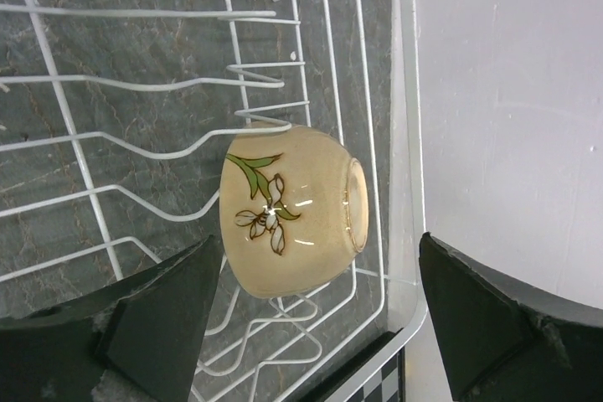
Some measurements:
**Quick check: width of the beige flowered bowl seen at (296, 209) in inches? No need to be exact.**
3 inches

